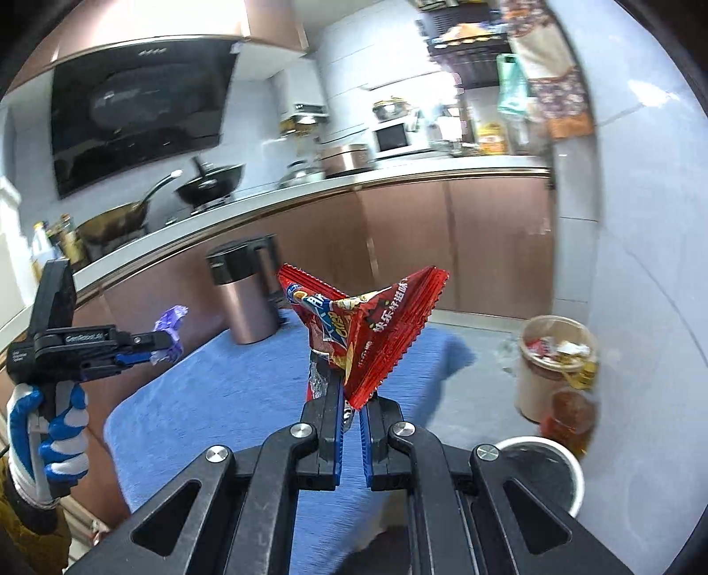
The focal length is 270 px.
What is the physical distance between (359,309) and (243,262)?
0.553 m

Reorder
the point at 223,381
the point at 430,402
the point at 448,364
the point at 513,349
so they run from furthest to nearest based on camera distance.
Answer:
the point at 513,349
the point at 223,381
the point at 448,364
the point at 430,402

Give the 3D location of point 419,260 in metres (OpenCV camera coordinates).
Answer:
(0.334, -0.226, 1.261)

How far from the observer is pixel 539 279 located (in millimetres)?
948

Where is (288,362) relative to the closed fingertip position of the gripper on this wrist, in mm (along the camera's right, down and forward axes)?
(-126, 76, 410)

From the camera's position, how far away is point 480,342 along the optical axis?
1.166 meters

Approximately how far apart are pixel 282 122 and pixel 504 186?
140.1 centimetres

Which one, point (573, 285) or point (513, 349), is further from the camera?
point (513, 349)

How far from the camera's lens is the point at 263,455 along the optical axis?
6.6cm

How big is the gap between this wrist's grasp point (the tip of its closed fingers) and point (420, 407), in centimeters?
28.6

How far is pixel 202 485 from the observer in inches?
2.02

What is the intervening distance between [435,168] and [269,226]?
2.347 ft

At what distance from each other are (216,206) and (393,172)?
794 mm

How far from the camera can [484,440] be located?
0.722m

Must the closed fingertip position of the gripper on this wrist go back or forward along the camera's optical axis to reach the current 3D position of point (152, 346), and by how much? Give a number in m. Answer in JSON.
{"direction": "forward", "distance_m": 0.080}

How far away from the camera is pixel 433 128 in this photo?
1267 mm

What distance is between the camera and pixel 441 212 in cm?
108.1

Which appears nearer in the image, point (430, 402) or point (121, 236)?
point (430, 402)

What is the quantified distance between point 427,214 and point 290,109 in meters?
1.123

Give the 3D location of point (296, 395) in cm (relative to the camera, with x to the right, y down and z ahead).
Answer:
(-9.0, 14.9, 44.2)

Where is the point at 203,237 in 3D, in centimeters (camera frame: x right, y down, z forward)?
(-43.5, -20.9, 71.0)

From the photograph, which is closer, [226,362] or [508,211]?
[226,362]

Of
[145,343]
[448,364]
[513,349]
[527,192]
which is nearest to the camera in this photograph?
[145,343]

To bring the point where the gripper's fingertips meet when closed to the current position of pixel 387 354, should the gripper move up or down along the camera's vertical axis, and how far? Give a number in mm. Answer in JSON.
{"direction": "up", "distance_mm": 18}

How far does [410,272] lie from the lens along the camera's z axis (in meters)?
1.325

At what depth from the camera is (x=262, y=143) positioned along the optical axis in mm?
1392

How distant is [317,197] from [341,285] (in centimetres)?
41.5
